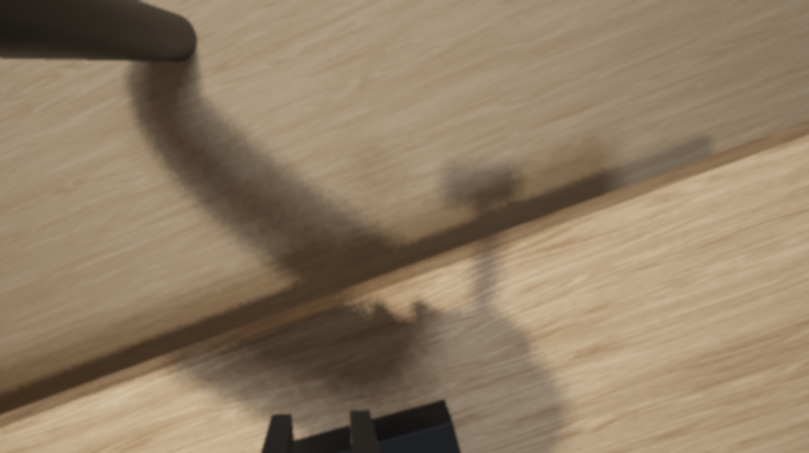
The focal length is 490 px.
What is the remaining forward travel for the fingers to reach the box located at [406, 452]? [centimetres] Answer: 19.6
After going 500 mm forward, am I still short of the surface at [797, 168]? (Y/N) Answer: N
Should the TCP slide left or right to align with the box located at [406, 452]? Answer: right
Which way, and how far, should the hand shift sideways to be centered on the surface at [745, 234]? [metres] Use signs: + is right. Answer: 0.333
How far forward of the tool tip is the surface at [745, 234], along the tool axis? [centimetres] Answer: 22.8
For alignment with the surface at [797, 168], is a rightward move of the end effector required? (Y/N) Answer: Y
